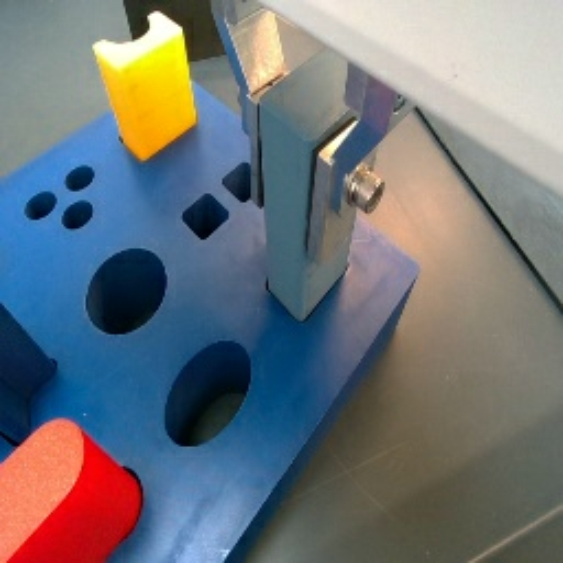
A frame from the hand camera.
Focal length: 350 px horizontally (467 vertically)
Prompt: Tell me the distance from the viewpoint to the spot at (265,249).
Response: 0.198 metres

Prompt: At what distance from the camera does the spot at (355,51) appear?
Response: 0.073 metres

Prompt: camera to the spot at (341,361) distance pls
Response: 0.167 metres

